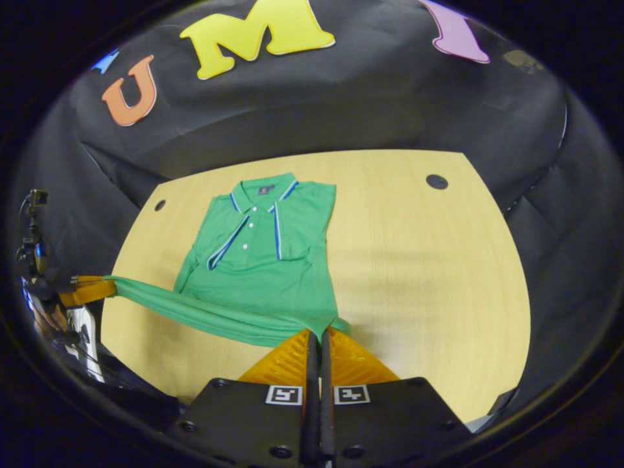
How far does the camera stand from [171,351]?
276 millimetres

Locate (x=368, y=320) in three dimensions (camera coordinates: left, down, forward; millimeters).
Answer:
(-82, 142, 271)

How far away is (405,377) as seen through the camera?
201 millimetres

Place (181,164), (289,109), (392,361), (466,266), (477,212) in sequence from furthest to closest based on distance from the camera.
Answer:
(181,164) > (289,109) > (477,212) > (466,266) > (392,361)

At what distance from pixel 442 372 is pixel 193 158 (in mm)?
888

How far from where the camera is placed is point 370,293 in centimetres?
29.6

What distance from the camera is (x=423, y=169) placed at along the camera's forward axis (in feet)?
1.451

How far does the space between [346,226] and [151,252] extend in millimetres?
535

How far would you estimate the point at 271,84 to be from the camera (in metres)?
0.356

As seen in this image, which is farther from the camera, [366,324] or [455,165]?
[455,165]

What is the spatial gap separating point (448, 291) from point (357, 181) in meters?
0.328

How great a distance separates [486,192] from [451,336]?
0.384 m

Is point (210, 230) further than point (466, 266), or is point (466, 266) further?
point (210, 230)

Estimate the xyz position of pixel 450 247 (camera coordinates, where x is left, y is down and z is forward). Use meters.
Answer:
(-0.243, 0.025, 0.308)

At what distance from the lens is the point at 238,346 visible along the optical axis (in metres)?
0.275

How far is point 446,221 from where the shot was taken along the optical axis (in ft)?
1.117

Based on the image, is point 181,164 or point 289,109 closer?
point 289,109

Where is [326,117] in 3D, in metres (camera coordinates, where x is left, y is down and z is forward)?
(-0.035, -0.330, 0.445)

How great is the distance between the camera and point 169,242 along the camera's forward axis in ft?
1.524

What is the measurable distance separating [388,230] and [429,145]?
357 millimetres

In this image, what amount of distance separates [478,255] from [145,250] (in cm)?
82.1

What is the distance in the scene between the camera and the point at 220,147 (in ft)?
1.816

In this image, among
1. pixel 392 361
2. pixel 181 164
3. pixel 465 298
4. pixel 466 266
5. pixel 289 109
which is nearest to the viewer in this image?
pixel 392 361
